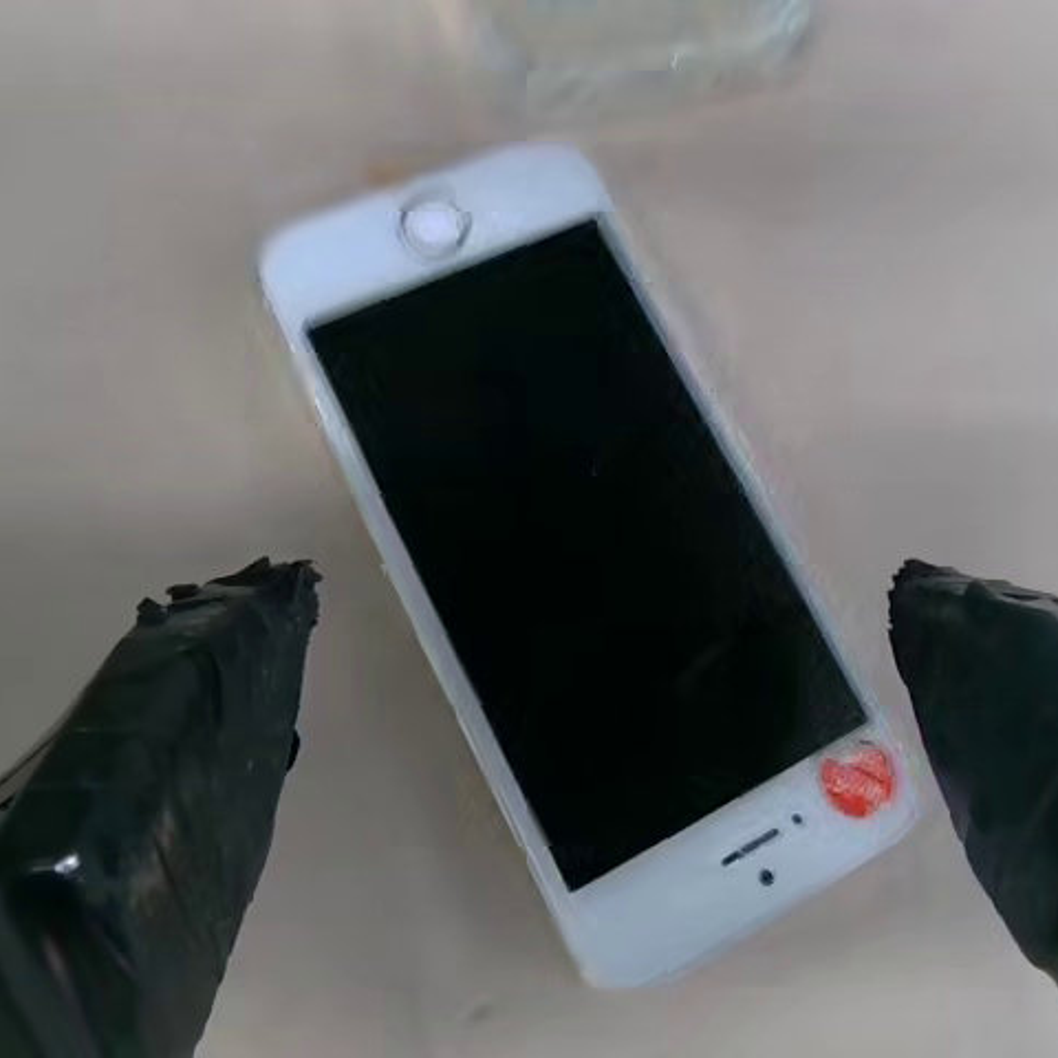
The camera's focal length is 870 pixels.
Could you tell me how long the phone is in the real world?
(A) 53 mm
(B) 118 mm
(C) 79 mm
(B)
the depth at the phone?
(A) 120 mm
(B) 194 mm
(A)
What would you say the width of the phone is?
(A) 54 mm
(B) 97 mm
(A)
